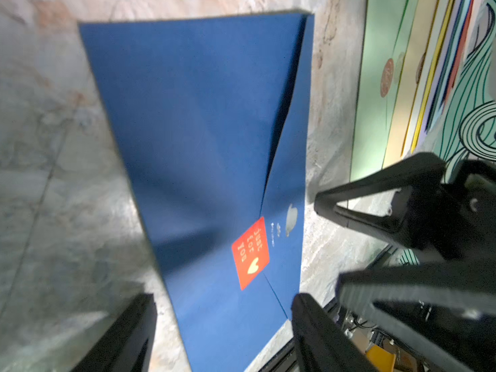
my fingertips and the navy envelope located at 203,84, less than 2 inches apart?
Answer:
No
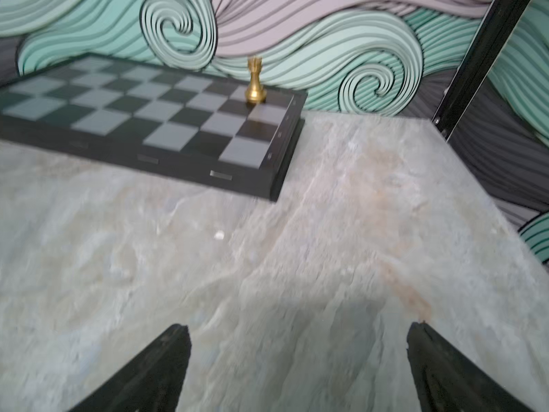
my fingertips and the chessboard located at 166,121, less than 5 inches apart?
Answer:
No
